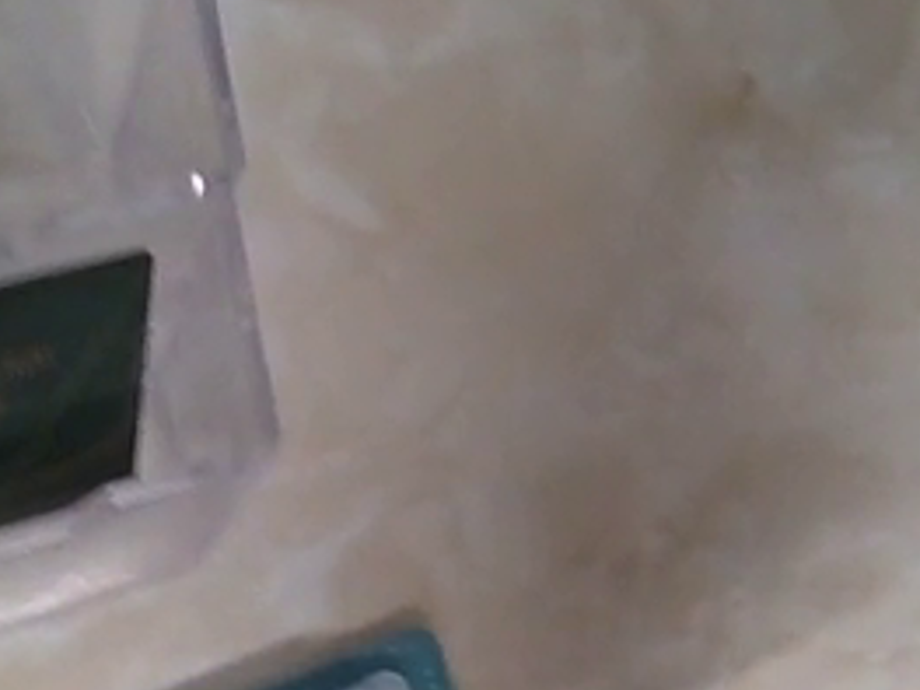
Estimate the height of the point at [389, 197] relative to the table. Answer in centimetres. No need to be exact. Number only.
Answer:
0
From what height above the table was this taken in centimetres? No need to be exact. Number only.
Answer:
21
